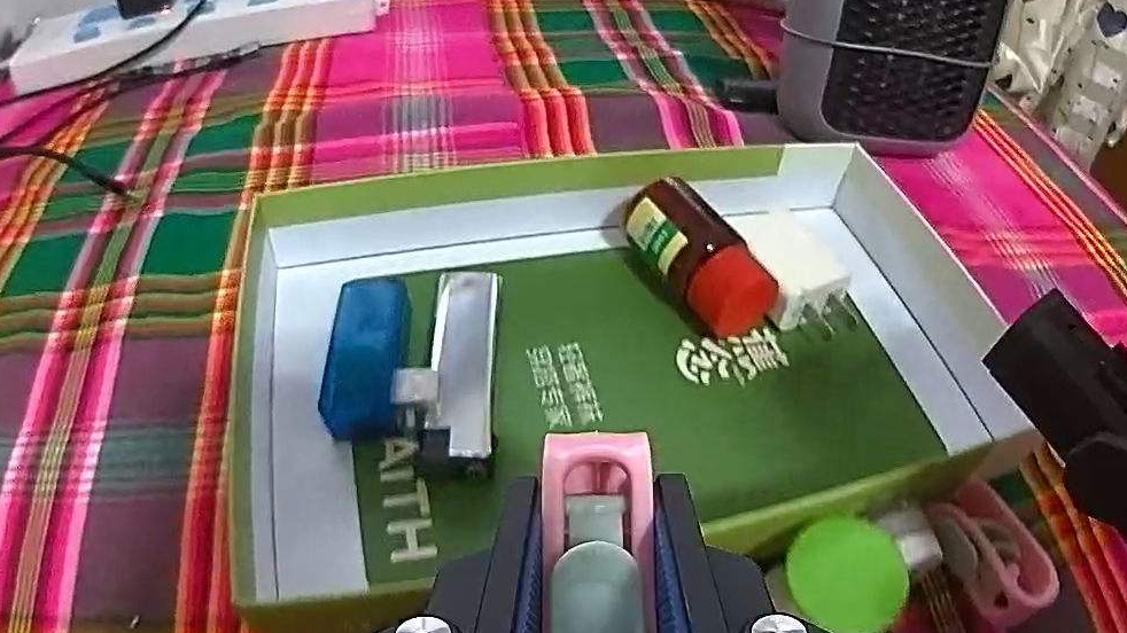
the bottle at 683,242 size along longest axis - 6 cm
grip width for the bottle at 683,242 - 3 cm
the bottle at 683,242 depth estimate - 23 cm
viewer distance to the cloth at 7,563 - 15 cm
